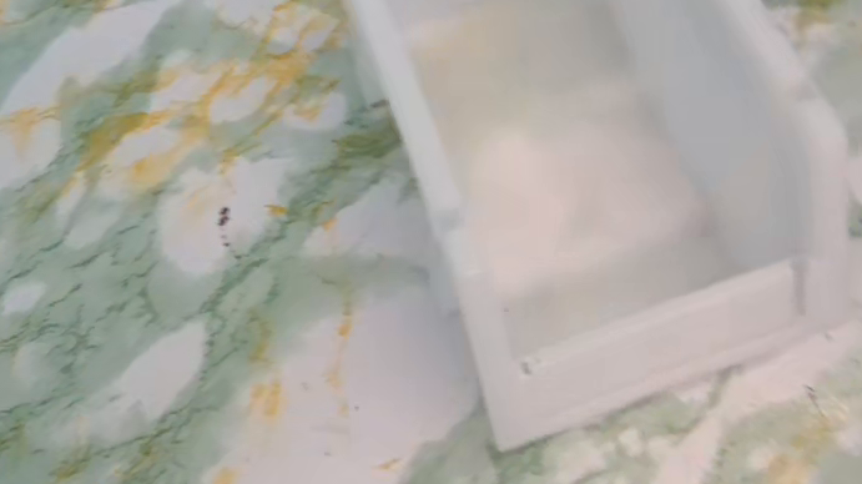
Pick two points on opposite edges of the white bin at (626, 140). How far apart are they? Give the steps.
Real size ≈ 12.0 cm
Opposite edges: (416, 173), (784, 38)
Size in the image = √((784 − 416)² + (173 − 38)²) = 392 px
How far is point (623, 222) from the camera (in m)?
0.325
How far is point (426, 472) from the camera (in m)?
0.298
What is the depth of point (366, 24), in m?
0.279
